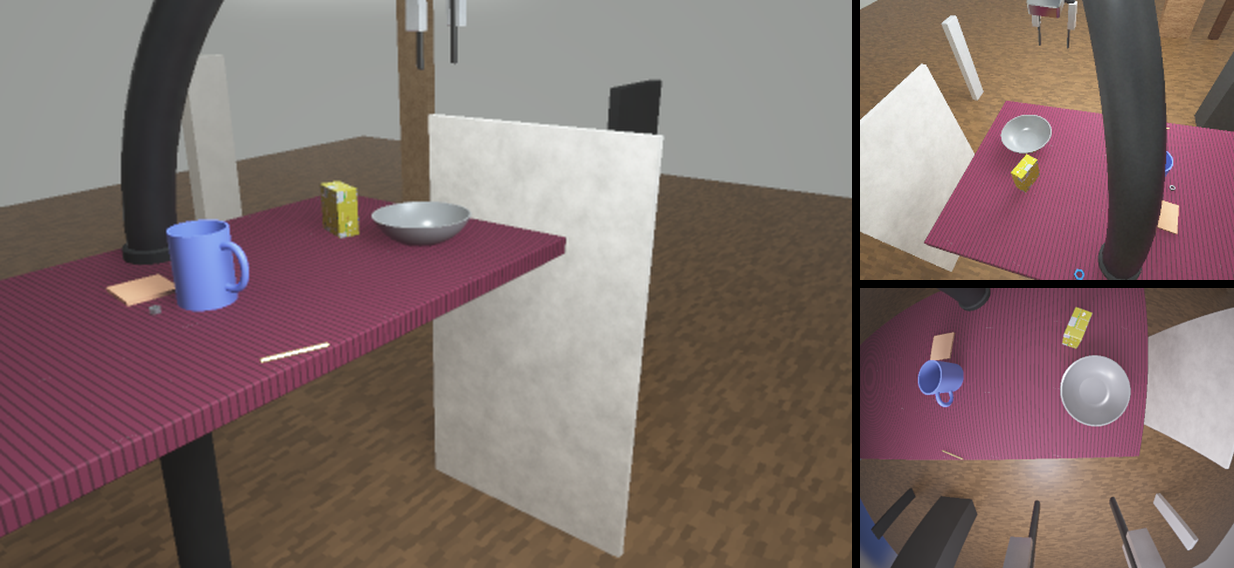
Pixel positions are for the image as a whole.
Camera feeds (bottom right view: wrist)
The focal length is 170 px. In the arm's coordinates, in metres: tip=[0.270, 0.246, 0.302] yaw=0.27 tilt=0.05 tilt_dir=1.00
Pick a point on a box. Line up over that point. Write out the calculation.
Box: pixel (1076, 327)
Going straight down, the gripper lands at: (1061, 430)
Error right in the image: about 0.029 m
Error up in the image: about 0.226 m
Image right, in the arm's axes = (cos(yaw), sin(yaw)) = (cos(0.27), sin(0.27)) = (0.964, 0.267)
Image up, in the arm's axes = (-sin(yaw), cos(yaw)) = (-0.267, 0.964)
Move = error right * image right + error up * image up = 0.029 * (0.964, 0.267) + 0.226 * (-0.267, 0.964) = (-0.032, 0.226) m
New position = tip + move = (0.270, 0.246) + (-0.032, 0.226) = (0.238, 0.472) m
Distance to move = sqrt((-0.032)^2 + 0.226^2) = 0.228 m
Lined up before the move (within 0.02 m)? 0.228 >= 0.02, so no
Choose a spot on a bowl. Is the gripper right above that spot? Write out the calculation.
Bowl: pixel (1095, 390)
Going straight down, the gripper lands at: (1061, 430)
Error right in the image: about 0.083 m
Error up in the image: about 0.098 m
Image right, in the arm's axes = (cos(yaw), sin(yaw)) = (cos(0.27), sin(0.27)) = (0.964, 0.267)
Image up, in the arm's axes = (-sin(yaw), cos(yaw)) = (-0.267, 0.964)
Move = error right * image right + error up * image up = 0.083 * (0.964, 0.267) + 0.098 * (-0.267, 0.964) = (0.054, 0.117) m
New position = tip + move = (0.270, 0.246) + (0.054, 0.117) = (0.324, 0.363) m
Distance to move = sqrt(0.054^2 + 0.117^2) = 0.129 m
Lined up (within 0.02 m)? 0.129 >= 0.02, so no
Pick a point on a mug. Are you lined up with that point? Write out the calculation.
Mug: pixel (947, 380)
Going straight down, the gripper lands at: (1061, 430)
Error right in the image: about -0.251 m
Error up in the image: about 0.146 m
Image right, in the arm's axes = (cos(yaw), sin(yaw)) = (cos(0.27), sin(0.27)) = (0.964, 0.267)
Image up, in the arm's axes = (-sin(yaw), cos(yaw)) = (-0.267, 0.964)
Move = error right * image right + error up * image up = -0.251 * (0.964, 0.267) + 0.146 * (-0.267, 0.964) = (-0.281, 0.074) m
New position = tip + move = (0.270, 0.246) + (-0.281, 0.074) = (-0.011, 0.320) m
Distance to move = sqrt((-0.281)^2 + 0.074^2) = 0.291 m
Lined up (within 0.02 m)? 0.291 >= 0.02, so no
